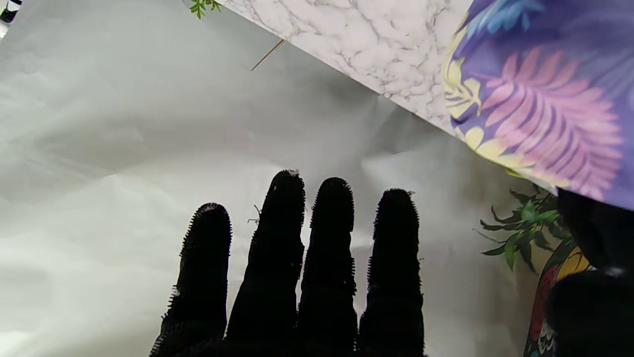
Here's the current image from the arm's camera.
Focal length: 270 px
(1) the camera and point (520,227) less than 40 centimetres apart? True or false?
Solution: False.
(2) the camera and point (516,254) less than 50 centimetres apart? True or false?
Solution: False.
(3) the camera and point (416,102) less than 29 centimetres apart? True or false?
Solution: False.
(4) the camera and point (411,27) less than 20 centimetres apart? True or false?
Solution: False.
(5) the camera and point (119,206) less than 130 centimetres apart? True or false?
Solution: True.
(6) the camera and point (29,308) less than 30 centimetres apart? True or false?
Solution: False.
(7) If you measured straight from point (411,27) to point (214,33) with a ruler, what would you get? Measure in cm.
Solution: 42.8 centimetres.
